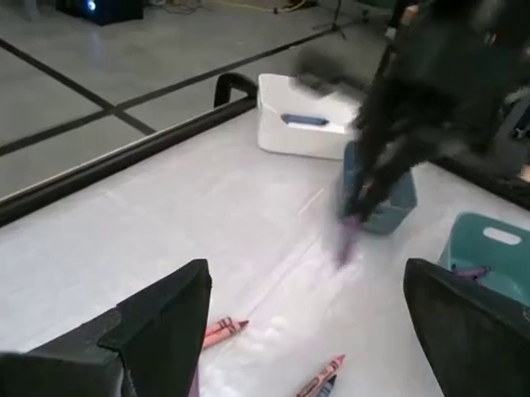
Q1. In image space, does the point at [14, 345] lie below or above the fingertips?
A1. below

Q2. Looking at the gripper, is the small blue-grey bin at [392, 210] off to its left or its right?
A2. right

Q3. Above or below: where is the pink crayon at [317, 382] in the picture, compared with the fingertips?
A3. below

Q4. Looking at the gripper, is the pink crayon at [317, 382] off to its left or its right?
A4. right

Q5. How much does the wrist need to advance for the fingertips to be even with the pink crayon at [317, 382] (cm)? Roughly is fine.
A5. around 19 centimetres

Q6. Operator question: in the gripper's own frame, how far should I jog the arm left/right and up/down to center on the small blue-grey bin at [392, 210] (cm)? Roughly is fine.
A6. 15 centimetres right / 12 centimetres down

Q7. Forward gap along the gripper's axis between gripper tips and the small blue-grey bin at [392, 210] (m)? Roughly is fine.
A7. around 0.39 metres

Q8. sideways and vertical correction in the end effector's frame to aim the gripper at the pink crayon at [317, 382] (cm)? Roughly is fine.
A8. 3 centimetres right / 22 centimetres down

